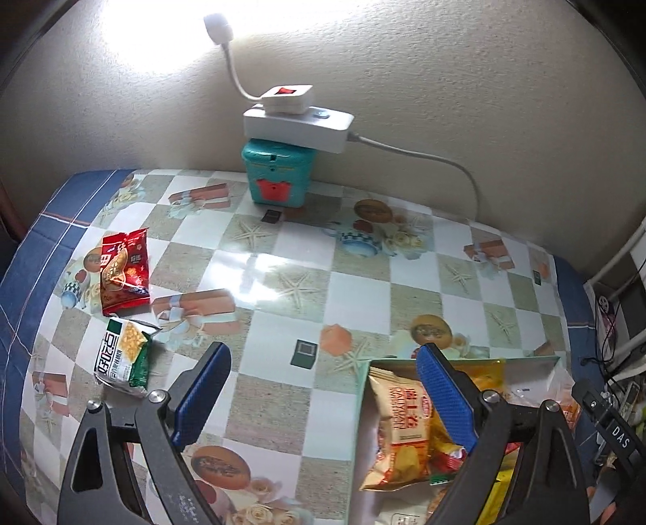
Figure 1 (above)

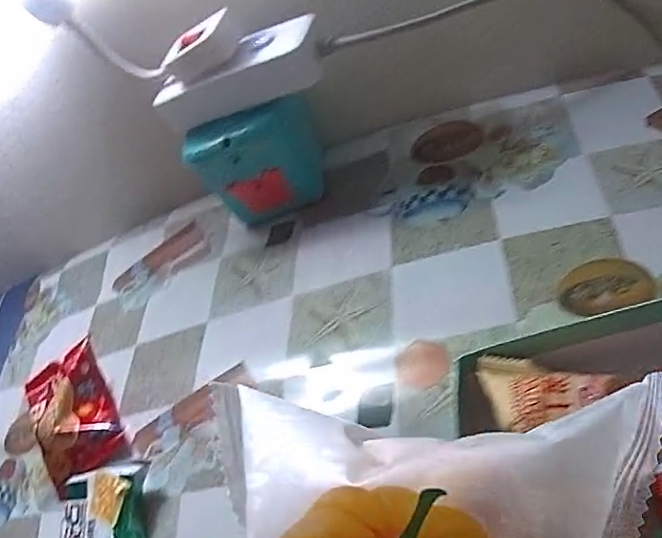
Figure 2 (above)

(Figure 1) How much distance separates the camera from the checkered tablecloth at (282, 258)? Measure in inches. 10.7
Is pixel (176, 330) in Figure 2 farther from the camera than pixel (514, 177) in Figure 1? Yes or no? Yes.
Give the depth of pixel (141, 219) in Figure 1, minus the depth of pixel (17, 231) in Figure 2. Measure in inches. -10.5
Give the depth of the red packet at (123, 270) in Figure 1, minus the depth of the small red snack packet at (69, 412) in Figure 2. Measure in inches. -6.3
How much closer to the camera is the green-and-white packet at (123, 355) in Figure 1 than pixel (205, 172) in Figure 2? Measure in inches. 9.6
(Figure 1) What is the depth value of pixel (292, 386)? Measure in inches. 7.9
